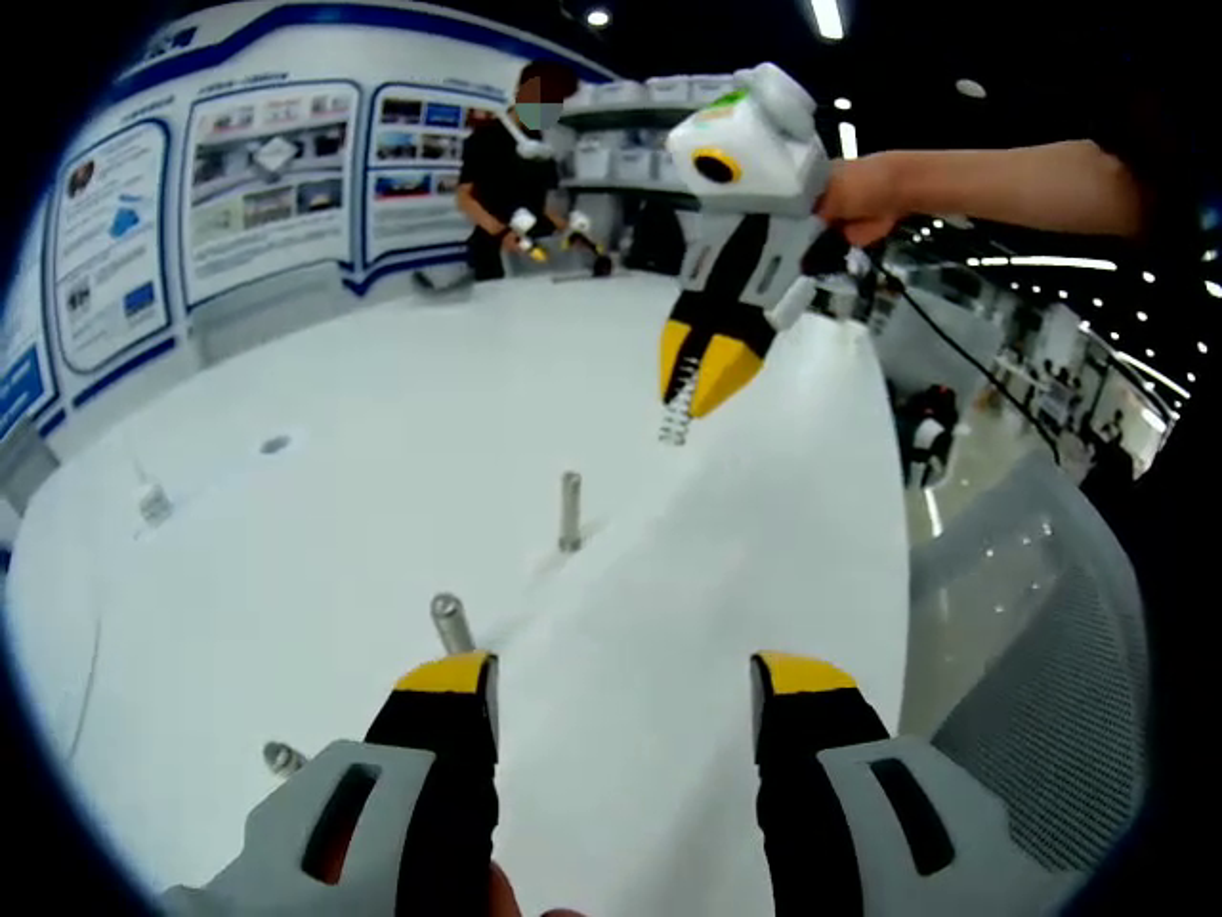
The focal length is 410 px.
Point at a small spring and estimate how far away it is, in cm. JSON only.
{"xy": [676, 419], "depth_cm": 23.1}
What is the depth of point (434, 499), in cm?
30.2
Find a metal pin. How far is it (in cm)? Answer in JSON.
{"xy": [447, 610], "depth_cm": 16.0}
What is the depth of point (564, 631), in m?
0.221
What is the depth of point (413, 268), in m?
1.956
